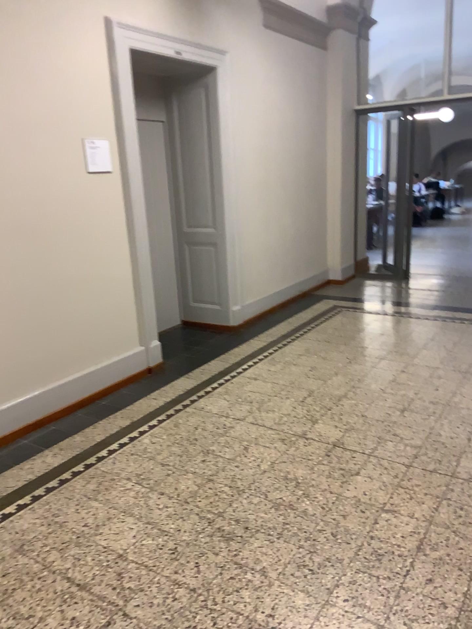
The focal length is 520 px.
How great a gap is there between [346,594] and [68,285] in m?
2.45

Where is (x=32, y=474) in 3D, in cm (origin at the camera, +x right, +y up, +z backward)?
(-105, -86, -270)

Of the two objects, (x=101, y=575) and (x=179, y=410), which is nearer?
(x=101, y=575)

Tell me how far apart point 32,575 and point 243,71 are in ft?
14.6

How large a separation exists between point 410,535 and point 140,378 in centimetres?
235

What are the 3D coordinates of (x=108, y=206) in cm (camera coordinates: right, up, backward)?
(-88, 71, -365)

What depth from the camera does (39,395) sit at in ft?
10.8

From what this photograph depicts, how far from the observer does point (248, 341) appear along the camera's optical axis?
4.61m

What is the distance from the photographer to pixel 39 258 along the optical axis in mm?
3195

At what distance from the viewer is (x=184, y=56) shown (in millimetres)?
4125

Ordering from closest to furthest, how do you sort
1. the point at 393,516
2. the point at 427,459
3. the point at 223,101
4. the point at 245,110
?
the point at 393,516 < the point at 427,459 < the point at 223,101 < the point at 245,110

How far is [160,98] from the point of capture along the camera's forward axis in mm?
4754

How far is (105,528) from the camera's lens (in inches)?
88.9

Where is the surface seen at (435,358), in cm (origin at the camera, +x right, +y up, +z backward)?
(152, -39, -398)

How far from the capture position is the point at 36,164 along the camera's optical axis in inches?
123

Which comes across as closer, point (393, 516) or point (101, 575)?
point (101, 575)

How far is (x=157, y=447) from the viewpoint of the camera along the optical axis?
2916 millimetres

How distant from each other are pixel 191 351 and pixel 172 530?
2.30m

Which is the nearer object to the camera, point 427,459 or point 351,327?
point 427,459

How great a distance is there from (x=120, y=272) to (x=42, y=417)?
3.77 ft

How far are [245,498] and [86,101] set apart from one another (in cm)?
264

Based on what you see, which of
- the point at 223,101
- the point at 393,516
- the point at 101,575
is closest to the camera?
the point at 101,575

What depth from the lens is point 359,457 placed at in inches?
106
